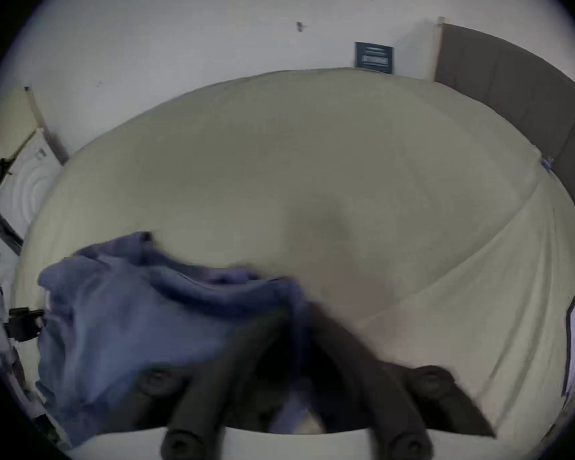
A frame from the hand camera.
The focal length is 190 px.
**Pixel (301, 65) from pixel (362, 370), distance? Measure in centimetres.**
That's roughly 85.6 cm.

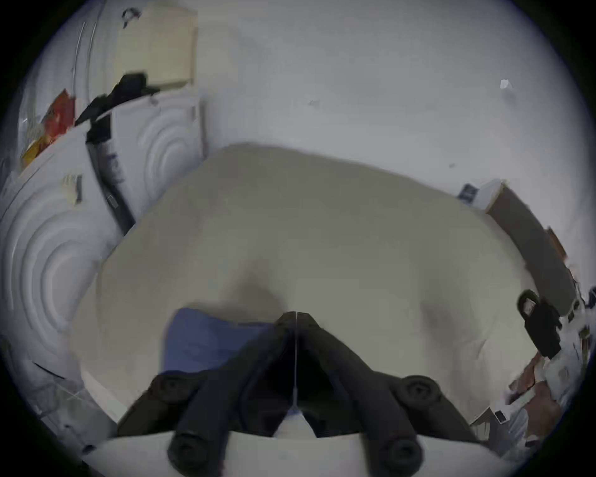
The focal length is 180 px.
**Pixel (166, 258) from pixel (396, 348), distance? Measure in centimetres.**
That's roughly 50.4 cm.

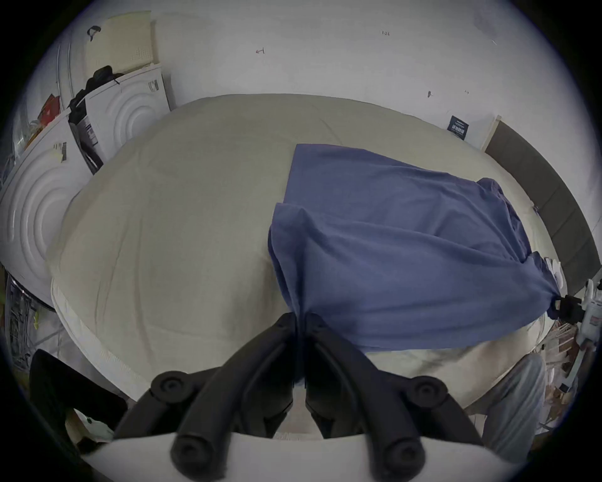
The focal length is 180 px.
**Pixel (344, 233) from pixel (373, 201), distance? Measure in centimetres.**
That's roughly 8.1 cm.

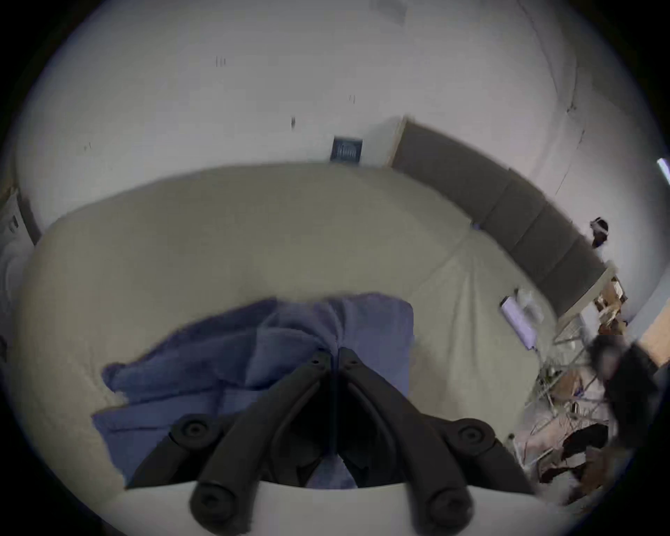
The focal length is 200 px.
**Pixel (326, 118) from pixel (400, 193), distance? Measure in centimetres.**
That's roughly 52.8 cm.

